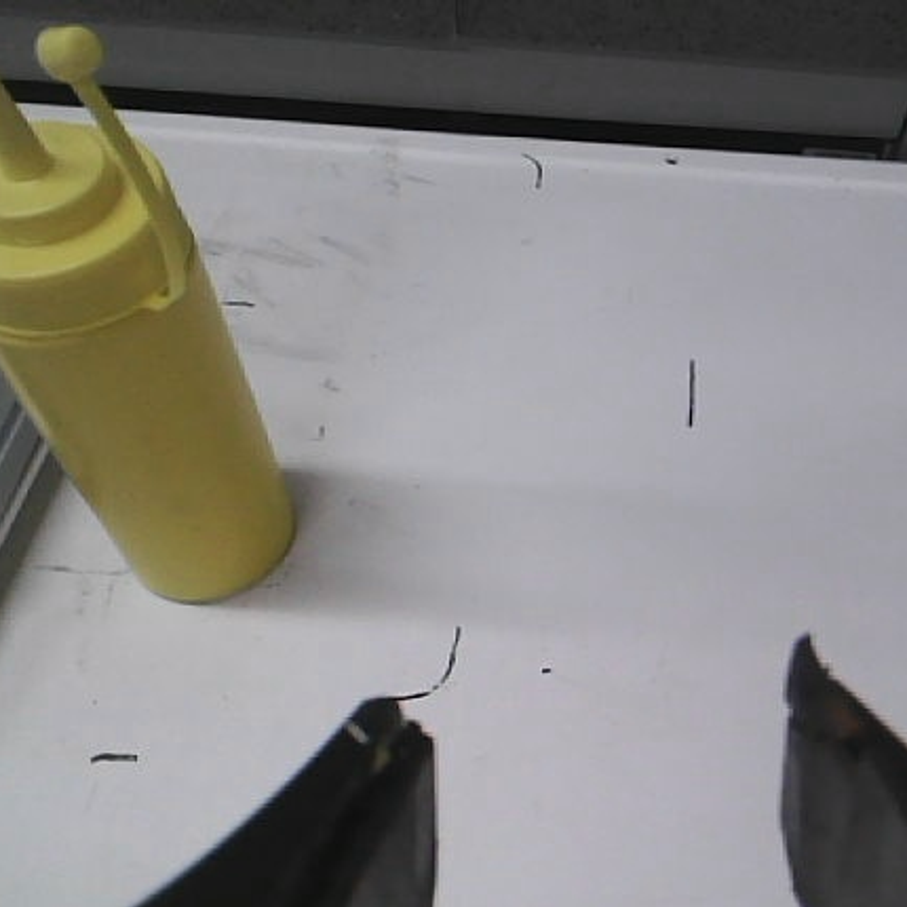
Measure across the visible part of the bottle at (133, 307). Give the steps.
Real size: about 5.9 cm
Opposite edges: (4, 371), (205, 273)
Size in pixels = sqrt((205 - 4)^2 + (371 - 273)^2) = 224 px
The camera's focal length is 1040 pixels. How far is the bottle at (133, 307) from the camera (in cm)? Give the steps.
Distance from the camera = focal length * real size / size in pixels = 1040 * 5.9 / 224 = 27.4 cm
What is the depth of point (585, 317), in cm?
47.4
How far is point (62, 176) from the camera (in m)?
0.259
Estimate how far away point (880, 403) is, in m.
0.449
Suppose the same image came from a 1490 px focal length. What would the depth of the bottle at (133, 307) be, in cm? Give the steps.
Distance from the camera = focal length * real size / size in pixels = 1490 * 5.9 / 224 = 39.2 cm
